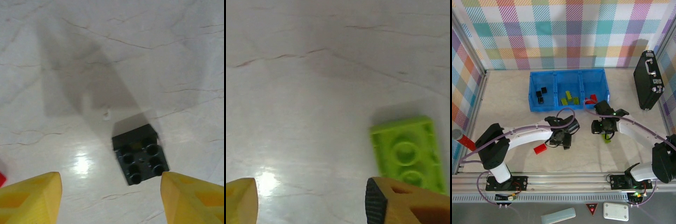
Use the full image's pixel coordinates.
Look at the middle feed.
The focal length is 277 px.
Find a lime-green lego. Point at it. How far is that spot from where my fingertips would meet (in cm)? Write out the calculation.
Where the fingertips would meet: at (312, 192), depth ≈ 9.3 cm
Lime-green lego: at (408, 150), depth ≈ 14.4 cm
Forward = object depth - fingertip depth = 14.4 - 9.3 = 5.1 cm
Right of the fingertips ≈ 5.1 cm
Down from the fingertips ≈ -0.3 cm
Straight-line distance = sqrt(forward^2 + right^2 + down^2) = sqrt(5.1^2 + 5.1^2 + (-0.3)^2) = 7.2 cm
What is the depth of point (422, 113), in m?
0.148
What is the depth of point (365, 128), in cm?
15.4
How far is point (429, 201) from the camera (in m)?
0.071
